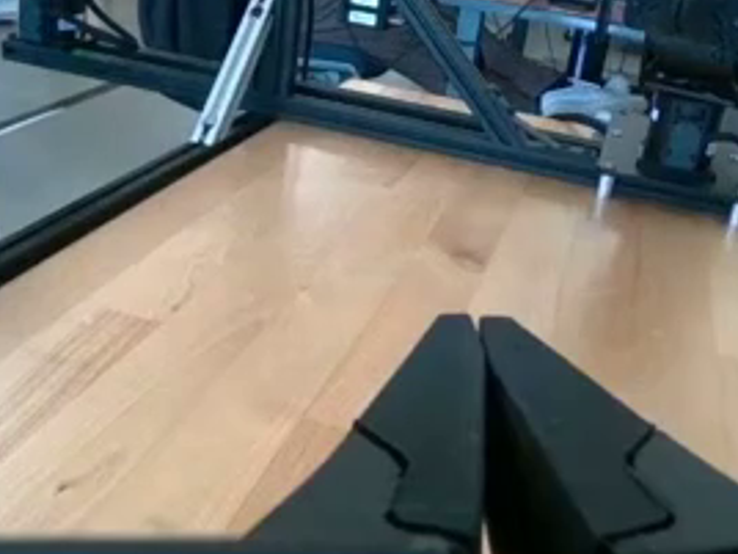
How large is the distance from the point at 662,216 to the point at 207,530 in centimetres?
48.0

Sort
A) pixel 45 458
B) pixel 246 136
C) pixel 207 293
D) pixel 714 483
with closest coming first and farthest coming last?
pixel 714 483, pixel 45 458, pixel 207 293, pixel 246 136

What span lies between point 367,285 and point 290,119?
0.315 meters

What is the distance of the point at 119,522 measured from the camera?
34.0 cm

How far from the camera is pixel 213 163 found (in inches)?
27.08

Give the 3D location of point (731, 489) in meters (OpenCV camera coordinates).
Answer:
(0.027, 0.015, 0.066)

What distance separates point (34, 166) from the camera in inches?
112.73

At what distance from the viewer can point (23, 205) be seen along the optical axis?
8.500 ft

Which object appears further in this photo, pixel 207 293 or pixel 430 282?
pixel 430 282

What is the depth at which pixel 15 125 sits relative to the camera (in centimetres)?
317.3

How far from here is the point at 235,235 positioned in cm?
57.4

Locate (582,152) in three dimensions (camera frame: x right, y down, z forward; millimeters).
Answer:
(181, -106, 749)

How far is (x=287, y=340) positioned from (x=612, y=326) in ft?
0.632

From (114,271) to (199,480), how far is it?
0.618 ft

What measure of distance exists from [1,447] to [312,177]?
36.0 centimetres

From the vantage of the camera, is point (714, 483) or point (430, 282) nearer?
point (714, 483)

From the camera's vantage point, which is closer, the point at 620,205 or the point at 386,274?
the point at 386,274

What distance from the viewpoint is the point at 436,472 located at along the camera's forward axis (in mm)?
69

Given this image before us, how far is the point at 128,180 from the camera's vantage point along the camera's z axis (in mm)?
634

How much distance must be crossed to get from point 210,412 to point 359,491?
350 millimetres

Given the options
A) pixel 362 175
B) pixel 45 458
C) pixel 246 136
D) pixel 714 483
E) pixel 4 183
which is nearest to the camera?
pixel 714 483

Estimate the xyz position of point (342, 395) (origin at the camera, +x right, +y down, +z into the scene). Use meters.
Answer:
(-0.012, 0.055, 0.429)

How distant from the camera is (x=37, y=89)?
11.751 ft
